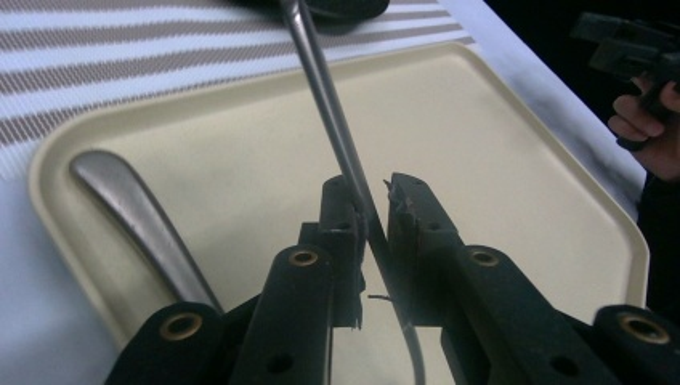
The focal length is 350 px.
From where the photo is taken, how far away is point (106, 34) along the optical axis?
170 millimetres

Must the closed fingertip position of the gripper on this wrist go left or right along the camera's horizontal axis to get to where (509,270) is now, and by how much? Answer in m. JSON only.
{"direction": "right", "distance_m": 0.023}

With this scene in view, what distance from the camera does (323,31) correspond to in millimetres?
265

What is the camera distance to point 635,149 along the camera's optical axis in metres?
0.373

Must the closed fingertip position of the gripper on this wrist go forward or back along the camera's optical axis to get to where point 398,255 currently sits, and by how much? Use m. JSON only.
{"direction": "back", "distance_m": 0.026}

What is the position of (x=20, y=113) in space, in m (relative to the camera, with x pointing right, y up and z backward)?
(-0.123, 0.031, -0.133)

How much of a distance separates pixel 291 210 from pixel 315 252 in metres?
0.095

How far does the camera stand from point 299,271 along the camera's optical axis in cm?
6.7

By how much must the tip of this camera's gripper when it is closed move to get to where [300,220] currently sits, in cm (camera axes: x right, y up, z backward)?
(-2.8, -0.6, -5.1)

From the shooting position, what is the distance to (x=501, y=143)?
0.308m

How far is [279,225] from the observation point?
15.8 cm

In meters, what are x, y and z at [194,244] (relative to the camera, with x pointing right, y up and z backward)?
(-0.057, -0.020, -0.136)

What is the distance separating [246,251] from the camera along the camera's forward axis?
0.473 ft

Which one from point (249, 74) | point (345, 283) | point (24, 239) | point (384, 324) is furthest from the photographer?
point (249, 74)

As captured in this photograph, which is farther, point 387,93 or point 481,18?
point 481,18

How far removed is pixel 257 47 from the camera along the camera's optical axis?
219mm

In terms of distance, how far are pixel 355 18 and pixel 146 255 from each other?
21.9 cm

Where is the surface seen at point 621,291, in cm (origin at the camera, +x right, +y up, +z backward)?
(22.5, -7.9, -27.6)

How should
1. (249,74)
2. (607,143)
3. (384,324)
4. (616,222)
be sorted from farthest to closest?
(607,143), (616,222), (249,74), (384,324)

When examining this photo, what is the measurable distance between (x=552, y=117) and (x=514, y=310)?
433 millimetres

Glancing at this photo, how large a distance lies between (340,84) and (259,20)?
0.070m

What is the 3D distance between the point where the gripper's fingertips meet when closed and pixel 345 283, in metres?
0.038

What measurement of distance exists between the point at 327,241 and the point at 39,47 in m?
0.164

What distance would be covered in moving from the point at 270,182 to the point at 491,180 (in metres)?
0.181

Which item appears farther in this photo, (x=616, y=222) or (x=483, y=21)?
(x=483, y=21)

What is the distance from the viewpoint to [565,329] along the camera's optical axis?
0.052m

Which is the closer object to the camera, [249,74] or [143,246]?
[143,246]
